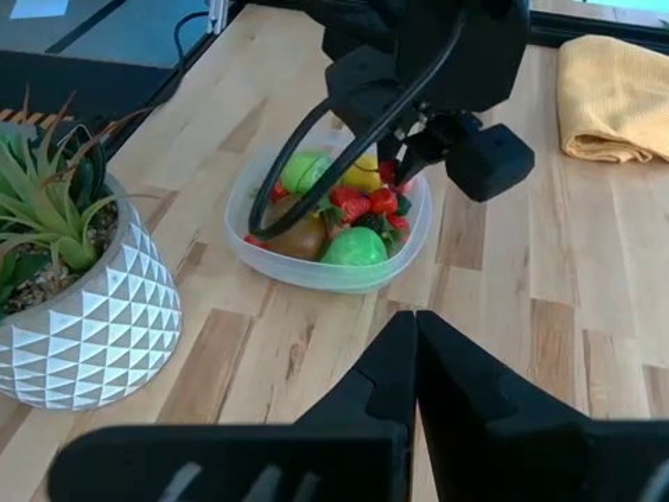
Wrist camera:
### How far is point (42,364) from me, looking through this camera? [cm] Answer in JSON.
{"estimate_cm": 26.6}

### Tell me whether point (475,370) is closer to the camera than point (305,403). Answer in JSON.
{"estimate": true}

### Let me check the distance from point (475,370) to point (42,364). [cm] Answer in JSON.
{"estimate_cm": 27.2}

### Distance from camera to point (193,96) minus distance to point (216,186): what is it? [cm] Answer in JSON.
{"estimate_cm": 9.8}

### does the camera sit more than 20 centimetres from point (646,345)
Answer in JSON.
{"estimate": true}

